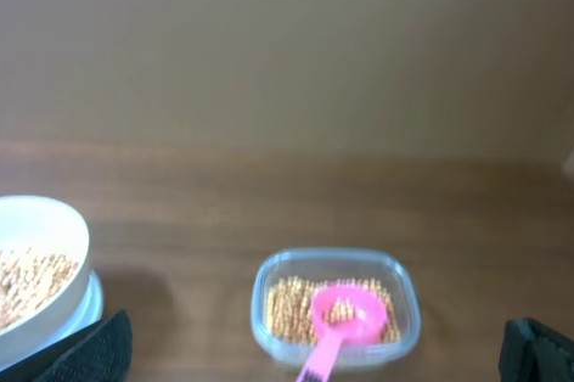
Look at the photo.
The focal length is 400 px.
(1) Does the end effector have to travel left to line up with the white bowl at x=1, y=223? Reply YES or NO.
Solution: YES
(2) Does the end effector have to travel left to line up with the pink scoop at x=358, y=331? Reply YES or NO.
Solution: NO
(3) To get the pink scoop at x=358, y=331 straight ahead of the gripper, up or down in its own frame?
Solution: down
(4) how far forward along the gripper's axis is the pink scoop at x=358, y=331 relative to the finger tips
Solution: 20.3 cm
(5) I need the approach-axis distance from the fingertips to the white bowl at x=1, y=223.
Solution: 27.6 cm
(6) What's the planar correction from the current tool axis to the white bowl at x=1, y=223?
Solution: left 33.1 cm, then down 12.4 cm
